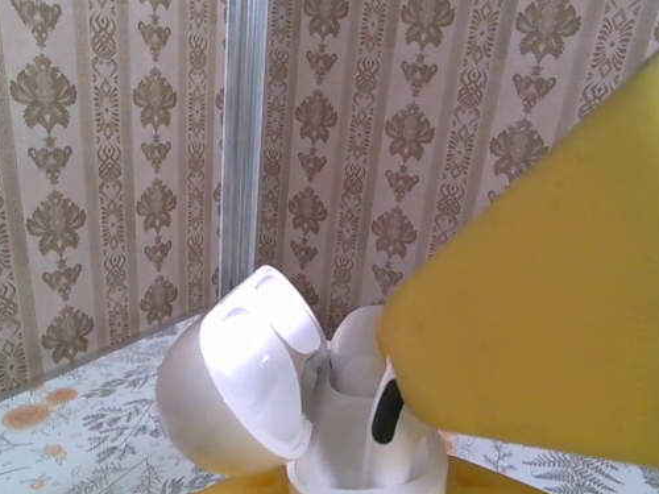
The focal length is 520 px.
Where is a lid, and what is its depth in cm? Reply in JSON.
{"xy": [229, 374], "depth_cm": 5.9}
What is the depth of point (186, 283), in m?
0.775
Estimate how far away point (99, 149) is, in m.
0.584
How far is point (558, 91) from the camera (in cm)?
57.0
